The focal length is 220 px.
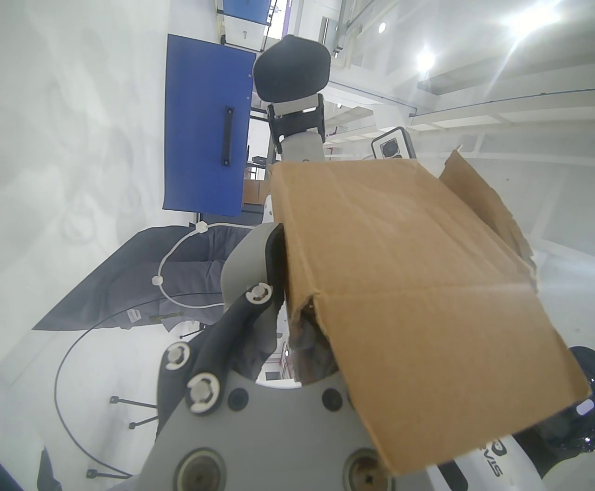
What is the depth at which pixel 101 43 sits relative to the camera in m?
0.211

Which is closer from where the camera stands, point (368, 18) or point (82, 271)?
point (82, 271)

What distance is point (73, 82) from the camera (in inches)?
7.21

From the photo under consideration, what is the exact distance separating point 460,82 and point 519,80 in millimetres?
1479

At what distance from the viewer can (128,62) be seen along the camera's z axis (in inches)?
10.79

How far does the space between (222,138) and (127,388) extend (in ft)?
7.568

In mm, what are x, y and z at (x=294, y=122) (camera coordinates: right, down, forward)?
(5, -108, 196)

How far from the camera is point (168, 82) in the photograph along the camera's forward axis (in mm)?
476

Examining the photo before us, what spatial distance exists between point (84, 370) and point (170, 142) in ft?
5.363

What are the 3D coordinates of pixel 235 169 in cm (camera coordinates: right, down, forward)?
(-14.2, -20.1, 59.3)

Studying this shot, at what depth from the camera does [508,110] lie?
4.088 metres

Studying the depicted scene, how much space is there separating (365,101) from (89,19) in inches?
304.33

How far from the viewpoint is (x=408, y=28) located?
4.774 metres

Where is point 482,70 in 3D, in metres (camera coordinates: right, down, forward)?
(4.084, -3.686, 4.264)

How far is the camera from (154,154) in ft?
1.382

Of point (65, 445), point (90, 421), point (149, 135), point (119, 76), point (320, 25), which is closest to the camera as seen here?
point (119, 76)

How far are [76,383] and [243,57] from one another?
1852 mm

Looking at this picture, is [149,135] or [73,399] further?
[73,399]

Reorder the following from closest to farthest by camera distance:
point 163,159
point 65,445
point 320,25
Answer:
point 163,159 → point 65,445 → point 320,25

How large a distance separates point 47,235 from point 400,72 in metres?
7.802

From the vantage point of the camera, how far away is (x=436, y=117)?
5.791m

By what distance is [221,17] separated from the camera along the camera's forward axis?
437.7cm

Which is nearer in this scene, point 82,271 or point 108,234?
point 82,271
